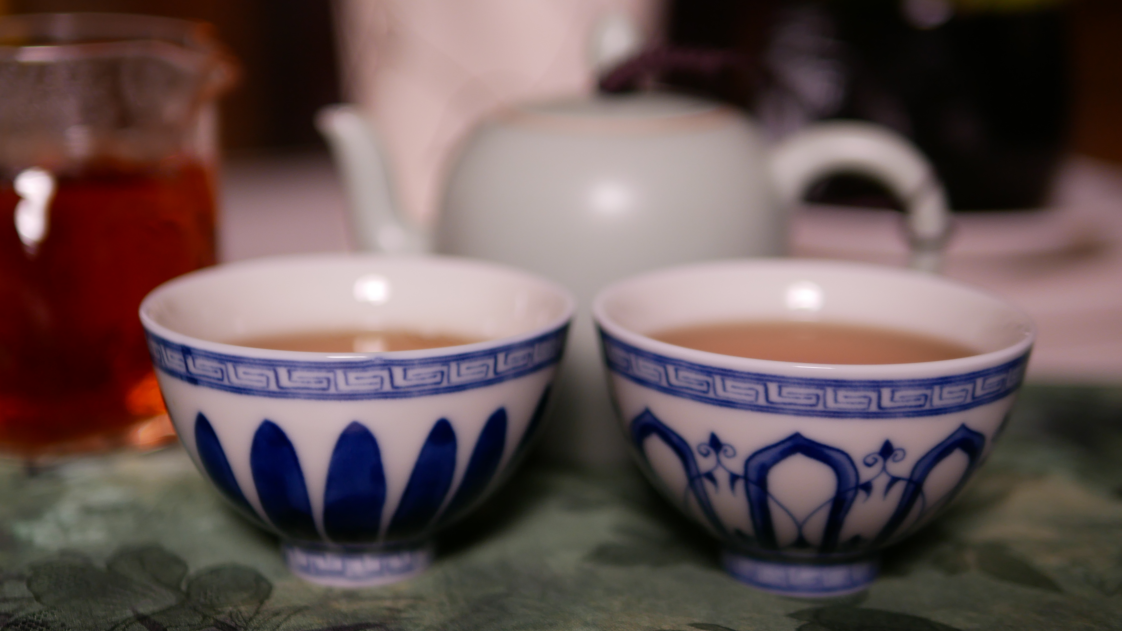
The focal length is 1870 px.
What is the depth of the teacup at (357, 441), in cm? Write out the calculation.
Endpoints: (140, 310), (573, 310)
Physical span ~ 7.9 cm
Span in pixels = 573 - 140 = 433 px
Depth = focal length * physical span / span in pixels = 1870 * 7.9 / 433 = 34.1 cm
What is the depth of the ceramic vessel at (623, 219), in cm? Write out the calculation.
Endpoints: (357, 243), (948, 215)
Physical span ~ 13.2 cm
Span in pixels = sqrt((948 - 357)**2 + (243 - 215)**2) = 592 px
Depth = focal length * physical span / span in pixels = 1870 * 13.2 / 592 = 41.7 cm
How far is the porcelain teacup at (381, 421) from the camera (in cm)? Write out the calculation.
Endpoints: (140, 319), (571, 319)
Physical span ~ 7.9 cm
Span in pixels = 571 - 140 = 431 px
Depth = focal length * physical span / span in pixels = 1870 * 7.9 / 431 = 34.3 cm
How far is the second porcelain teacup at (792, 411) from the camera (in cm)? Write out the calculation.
Endpoints: (601, 348), (1032, 348)
Physical span ~ 7.8 cm
Span in pixels = 1032 - 601 = 431 px
Depth = focal length * physical span / span in pixels = 1870 * 7.8 / 431 = 33.8 cm
